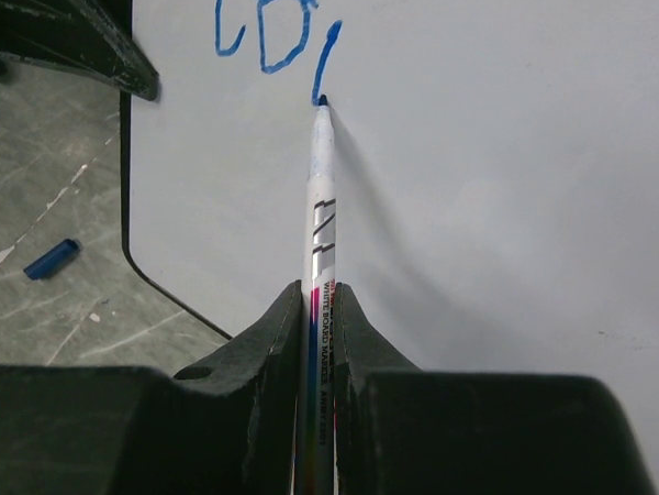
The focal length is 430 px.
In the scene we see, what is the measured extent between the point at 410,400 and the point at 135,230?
0.863 ft

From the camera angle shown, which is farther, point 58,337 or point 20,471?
point 58,337

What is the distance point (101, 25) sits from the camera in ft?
0.55

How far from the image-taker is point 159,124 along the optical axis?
196mm

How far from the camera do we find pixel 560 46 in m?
0.11

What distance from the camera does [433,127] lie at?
0.465 ft

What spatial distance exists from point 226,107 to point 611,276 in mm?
158

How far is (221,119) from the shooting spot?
179mm

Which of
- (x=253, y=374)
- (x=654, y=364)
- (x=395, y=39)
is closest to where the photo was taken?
(x=253, y=374)

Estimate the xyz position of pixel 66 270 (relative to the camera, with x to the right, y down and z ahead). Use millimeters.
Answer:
(-200, 17, 327)

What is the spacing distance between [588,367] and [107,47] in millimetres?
240

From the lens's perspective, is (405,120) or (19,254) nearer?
(405,120)

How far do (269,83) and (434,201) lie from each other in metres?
0.07

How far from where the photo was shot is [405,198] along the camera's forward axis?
0.542 feet

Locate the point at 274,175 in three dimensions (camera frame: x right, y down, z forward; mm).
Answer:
(-24, -31, 187)

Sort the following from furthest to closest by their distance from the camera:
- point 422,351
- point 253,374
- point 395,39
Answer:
point 422,351
point 395,39
point 253,374

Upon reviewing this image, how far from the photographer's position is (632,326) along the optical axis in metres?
0.16

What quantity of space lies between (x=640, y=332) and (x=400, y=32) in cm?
13.9

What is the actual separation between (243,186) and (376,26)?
0.317 ft

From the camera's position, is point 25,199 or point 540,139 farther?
point 25,199

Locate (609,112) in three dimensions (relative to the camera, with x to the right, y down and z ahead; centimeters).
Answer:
(7.8, -3.7, 11.7)

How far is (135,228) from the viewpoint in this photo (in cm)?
26.1

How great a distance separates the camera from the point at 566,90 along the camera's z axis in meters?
0.12
